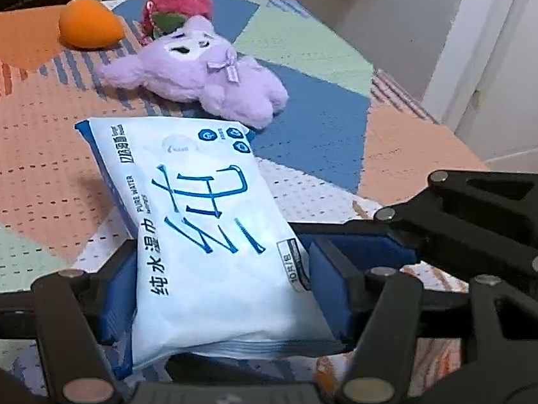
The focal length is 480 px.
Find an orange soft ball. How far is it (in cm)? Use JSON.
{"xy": [89, 24], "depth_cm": 35.7}
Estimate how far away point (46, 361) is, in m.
0.07
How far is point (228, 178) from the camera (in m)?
0.19
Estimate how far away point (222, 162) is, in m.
0.19
